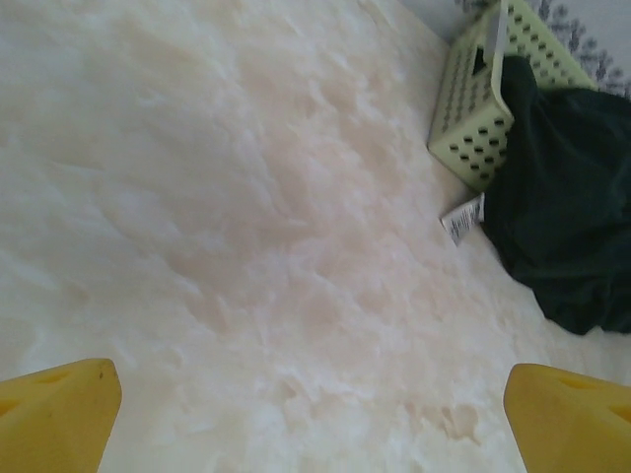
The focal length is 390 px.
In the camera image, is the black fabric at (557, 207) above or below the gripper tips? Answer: above
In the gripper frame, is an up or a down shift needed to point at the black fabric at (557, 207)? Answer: down
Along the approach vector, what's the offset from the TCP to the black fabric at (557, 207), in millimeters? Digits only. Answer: 218
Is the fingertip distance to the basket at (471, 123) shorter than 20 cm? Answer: nope
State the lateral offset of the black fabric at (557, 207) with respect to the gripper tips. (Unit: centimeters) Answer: 19.5 to the right
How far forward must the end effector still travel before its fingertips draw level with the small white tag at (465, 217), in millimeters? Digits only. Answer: 267
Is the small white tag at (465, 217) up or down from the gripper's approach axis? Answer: down
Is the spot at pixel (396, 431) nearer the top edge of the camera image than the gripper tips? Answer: nope
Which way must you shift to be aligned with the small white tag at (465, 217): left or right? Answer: right
